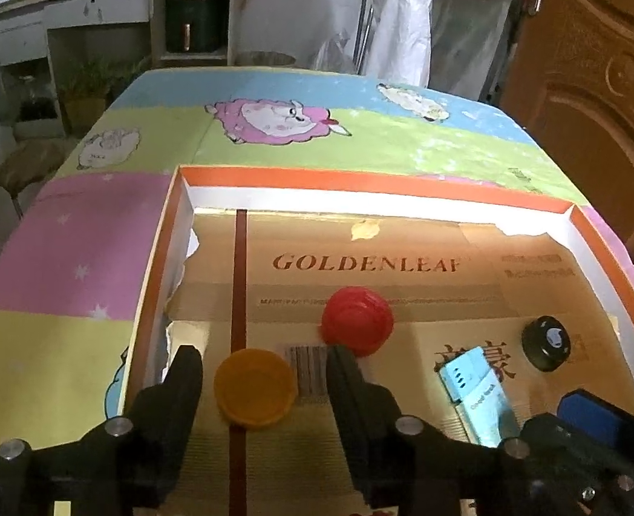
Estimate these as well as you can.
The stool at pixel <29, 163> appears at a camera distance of 32.8 inches.
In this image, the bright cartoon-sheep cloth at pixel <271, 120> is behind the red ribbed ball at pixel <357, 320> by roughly 6.8 inches.
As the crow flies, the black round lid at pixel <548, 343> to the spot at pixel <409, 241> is 4.1 inches.
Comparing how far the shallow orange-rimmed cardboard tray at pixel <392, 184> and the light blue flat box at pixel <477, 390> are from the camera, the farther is the shallow orange-rimmed cardboard tray.
